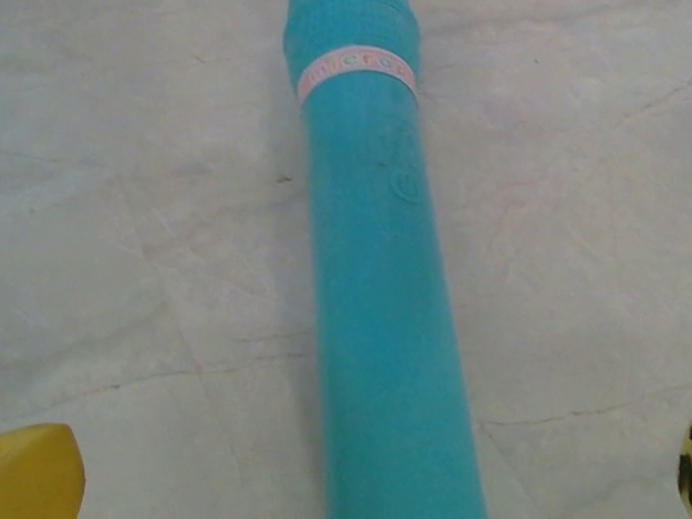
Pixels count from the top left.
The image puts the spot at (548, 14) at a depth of 231 mm.
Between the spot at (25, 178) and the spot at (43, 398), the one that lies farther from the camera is the spot at (25, 178).
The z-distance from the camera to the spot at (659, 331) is 155 mm.
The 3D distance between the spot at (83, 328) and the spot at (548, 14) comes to 203 mm.
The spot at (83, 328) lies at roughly 180 mm from the camera.
